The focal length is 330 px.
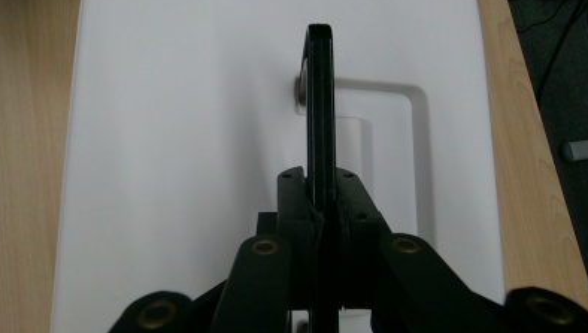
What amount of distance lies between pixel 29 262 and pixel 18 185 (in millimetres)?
64

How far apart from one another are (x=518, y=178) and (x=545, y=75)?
115.1cm

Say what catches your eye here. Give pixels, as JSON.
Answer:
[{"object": "lid", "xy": [196, 141]}, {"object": "black handle", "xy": [320, 103]}]

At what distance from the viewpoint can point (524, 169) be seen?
365 millimetres

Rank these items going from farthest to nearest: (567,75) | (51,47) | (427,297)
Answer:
(567,75) > (51,47) > (427,297)

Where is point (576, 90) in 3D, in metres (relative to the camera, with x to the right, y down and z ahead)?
(1.050, -0.283, 1.222)

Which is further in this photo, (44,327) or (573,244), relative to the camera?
(573,244)

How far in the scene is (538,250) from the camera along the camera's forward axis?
35.2cm

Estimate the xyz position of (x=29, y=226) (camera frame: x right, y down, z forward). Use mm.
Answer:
(-220, 50, 262)

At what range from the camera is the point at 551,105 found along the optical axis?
1.19 m

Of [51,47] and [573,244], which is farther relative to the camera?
[573,244]

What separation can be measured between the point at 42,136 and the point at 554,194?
1.716ft

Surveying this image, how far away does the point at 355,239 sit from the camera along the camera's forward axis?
7.6cm

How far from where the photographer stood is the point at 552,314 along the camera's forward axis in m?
0.06

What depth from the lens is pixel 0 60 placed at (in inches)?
10.90

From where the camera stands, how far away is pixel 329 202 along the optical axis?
0.09 m

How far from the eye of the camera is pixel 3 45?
27.9 cm

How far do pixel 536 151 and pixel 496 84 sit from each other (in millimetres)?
89
